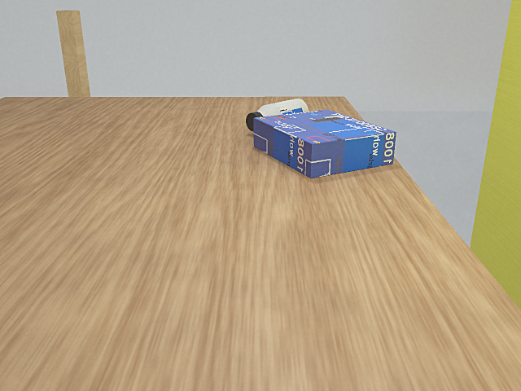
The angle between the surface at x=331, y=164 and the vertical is 0 deg.
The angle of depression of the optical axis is 21 deg.
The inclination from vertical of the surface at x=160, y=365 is 90 deg.
